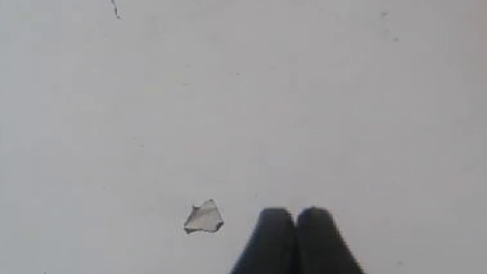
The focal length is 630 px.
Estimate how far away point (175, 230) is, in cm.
34.4
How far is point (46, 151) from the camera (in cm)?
37.8
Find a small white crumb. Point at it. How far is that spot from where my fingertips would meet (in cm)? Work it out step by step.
Where the fingertips would meet: at (294, 254), depth ≈ 12.0 cm
Small white crumb: at (204, 218), depth ≈ 35.3 cm
Forward = object depth - fingertip depth = 35.3 - 12.0 = 23.3 cm
Right of the fingertips ≈ -4.7 cm
Down from the fingertips ≈ 4.2 cm
Distance = sqrt(forward^2 + right^2 + down^2) = sqrt(23.3^2 + (-4.7)^2 + 4.2^2) = 24.1 cm
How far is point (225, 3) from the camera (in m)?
0.53
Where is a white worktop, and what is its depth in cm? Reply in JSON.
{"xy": [135, 63], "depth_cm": 45.2}
